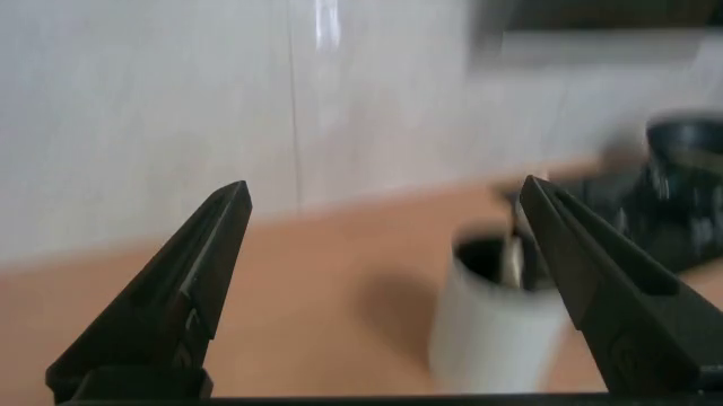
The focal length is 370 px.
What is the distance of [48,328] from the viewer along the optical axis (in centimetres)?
50.3

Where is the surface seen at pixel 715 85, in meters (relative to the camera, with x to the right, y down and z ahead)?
(1.085, -0.370, 1.112)

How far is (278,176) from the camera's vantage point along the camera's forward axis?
706 millimetres

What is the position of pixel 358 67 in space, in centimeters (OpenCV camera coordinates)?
(-0.7, -22.7, 59.9)

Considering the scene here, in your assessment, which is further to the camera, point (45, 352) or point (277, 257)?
point (277, 257)

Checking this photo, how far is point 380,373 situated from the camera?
0.487m

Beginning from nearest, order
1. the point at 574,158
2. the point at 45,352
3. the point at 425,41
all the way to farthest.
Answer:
the point at 45,352 < the point at 425,41 < the point at 574,158

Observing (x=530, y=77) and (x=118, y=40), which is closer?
(x=118, y=40)

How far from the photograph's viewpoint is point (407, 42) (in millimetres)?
600

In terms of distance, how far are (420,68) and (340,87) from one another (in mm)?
141

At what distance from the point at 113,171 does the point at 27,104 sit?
15.4 centimetres

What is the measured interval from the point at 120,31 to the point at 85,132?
0.183m

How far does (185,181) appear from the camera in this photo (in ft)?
2.183

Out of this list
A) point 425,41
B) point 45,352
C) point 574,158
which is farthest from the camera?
point 574,158

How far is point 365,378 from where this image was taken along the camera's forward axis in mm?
479

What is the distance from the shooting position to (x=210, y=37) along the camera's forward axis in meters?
0.589

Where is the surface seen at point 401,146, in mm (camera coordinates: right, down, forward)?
(75, -115, 708)

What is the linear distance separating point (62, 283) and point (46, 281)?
2.8 centimetres

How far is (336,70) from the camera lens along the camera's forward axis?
0.603 metres

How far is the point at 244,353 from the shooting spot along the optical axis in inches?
19.50

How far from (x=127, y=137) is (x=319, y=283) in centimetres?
42.6

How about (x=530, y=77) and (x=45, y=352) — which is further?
(x=530, y=77)

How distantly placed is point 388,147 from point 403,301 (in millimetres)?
287
